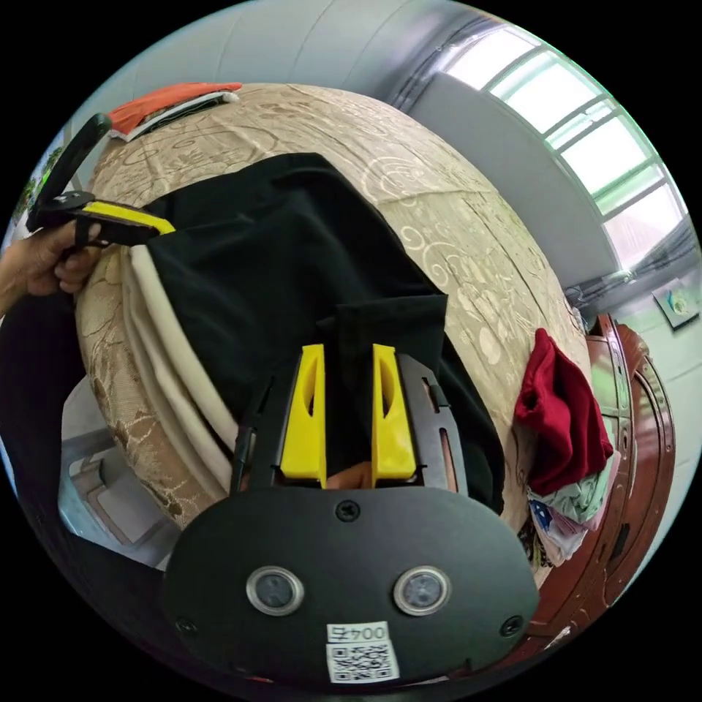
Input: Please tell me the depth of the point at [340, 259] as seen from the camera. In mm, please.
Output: 270mm
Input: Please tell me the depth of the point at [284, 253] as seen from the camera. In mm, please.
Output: 243mm
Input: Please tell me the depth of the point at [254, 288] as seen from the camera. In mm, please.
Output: 222mm
